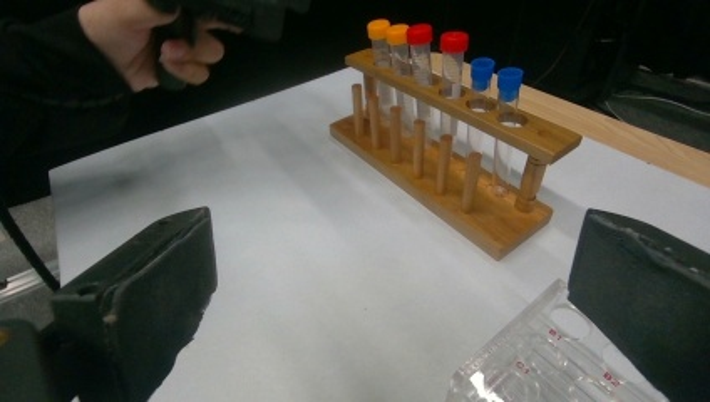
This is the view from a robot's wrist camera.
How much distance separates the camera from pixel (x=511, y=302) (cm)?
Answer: 25.4 cm
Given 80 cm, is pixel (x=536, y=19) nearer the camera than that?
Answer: No
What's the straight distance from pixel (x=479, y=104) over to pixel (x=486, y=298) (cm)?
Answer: 15.4 cm
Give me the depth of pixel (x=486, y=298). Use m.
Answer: 0.258 m
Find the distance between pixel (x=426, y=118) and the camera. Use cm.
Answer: 33.9 cm
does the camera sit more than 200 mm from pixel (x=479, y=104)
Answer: Yes
